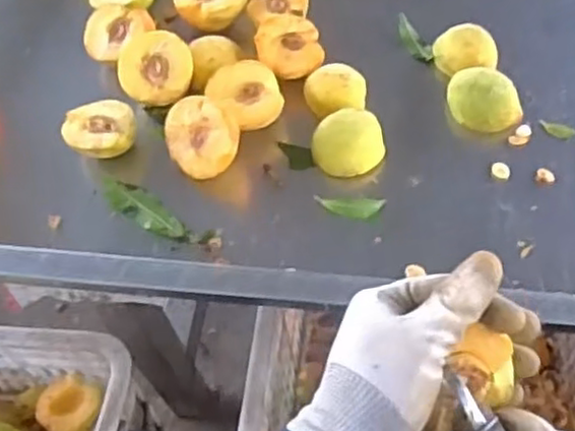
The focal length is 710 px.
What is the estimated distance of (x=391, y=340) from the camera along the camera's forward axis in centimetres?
33.7

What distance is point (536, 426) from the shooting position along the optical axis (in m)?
0.34

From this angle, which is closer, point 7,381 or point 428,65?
point 428,65

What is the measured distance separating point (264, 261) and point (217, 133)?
109 mm

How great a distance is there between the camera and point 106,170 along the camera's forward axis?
0.62m

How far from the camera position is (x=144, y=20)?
66.0cm

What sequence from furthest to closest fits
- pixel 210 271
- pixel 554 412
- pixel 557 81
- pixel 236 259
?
pixel 554 412 → pixel 557 81 → pixel 236 259 → pixel 210 271

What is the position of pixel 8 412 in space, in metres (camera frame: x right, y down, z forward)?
(-0.260, 0.186, 0.697)

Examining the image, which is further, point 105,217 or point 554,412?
point 554,412

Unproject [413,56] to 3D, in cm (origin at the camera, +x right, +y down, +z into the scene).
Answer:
(11.8, -14.9, 65.8)

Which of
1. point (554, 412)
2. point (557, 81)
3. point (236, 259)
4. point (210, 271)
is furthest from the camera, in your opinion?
point (554, 412)

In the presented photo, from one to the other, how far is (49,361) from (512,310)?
0.49 metres

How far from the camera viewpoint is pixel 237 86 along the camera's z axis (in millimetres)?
607

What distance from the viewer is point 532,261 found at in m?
0.52

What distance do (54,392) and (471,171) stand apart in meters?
0.45

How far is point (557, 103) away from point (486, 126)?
0.08 meters

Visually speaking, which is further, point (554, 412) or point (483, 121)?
point (554, 412)

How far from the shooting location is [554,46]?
25.42 inches

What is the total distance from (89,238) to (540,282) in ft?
1.14

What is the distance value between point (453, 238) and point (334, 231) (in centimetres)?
9.4

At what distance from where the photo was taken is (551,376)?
81.9cm

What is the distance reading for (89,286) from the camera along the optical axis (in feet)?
1.63

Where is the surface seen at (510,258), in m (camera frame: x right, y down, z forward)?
(0.170, 0.033, 0.526)
